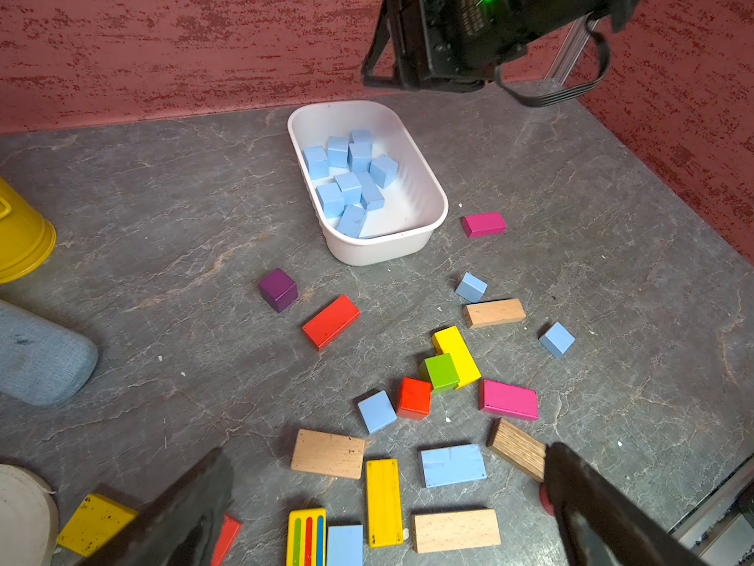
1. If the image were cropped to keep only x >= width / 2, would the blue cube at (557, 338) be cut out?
no
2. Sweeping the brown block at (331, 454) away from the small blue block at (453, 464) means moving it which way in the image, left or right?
left
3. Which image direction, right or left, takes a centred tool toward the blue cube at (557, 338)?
right
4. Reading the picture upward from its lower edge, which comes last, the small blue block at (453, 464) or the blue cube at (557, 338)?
the blue cube
